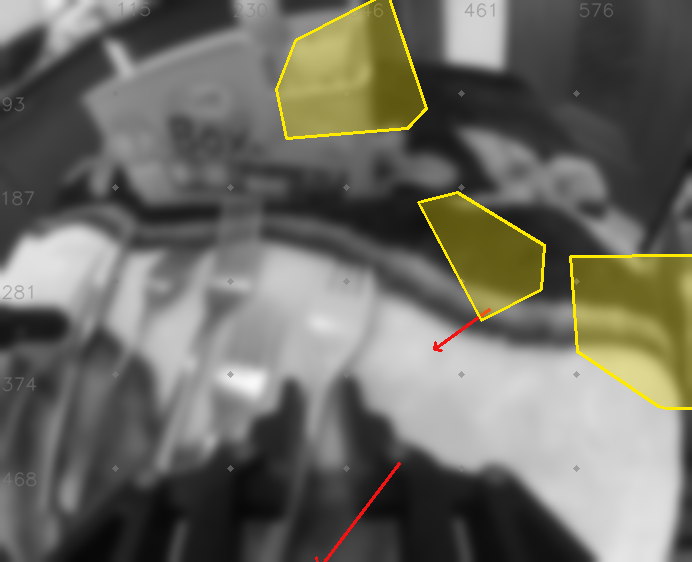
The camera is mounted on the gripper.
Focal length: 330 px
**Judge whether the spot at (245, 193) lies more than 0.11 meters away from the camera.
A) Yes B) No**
A

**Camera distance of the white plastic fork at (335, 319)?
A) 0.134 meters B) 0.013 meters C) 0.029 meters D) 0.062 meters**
A

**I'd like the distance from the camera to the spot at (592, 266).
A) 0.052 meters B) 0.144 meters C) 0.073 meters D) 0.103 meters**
B

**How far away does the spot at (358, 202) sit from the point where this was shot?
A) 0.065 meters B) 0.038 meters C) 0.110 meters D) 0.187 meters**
D

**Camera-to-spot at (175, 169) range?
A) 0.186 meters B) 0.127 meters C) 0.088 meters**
A

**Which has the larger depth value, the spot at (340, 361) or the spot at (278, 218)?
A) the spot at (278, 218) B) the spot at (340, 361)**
A

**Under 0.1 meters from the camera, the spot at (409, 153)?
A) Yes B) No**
B

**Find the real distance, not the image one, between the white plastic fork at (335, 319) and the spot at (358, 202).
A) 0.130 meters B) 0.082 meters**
B

